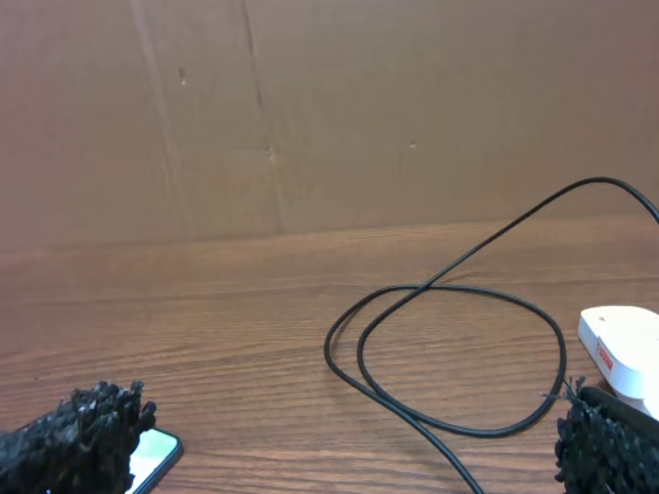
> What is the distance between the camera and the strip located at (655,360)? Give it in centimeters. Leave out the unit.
26.2
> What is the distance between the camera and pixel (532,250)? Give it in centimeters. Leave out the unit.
50.4
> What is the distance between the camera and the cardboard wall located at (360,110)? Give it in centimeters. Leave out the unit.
56.1
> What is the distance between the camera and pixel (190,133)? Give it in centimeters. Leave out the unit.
60.7
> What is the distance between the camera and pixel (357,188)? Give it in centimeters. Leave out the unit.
60.4
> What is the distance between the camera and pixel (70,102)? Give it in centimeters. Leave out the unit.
60.9
